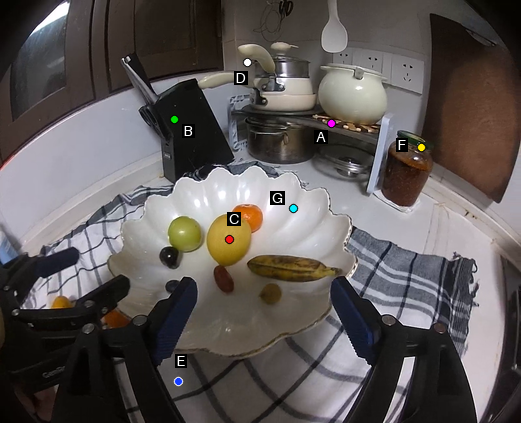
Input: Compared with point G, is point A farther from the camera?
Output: Yes
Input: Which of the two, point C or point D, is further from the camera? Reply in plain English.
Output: Point D.
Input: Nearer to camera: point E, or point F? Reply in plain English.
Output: It's point E.
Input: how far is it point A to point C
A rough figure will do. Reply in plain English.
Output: About 30 cm apart.
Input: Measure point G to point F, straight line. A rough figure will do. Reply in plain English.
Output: 27 cm
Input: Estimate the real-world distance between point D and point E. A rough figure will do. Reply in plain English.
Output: Close to 72 cm.
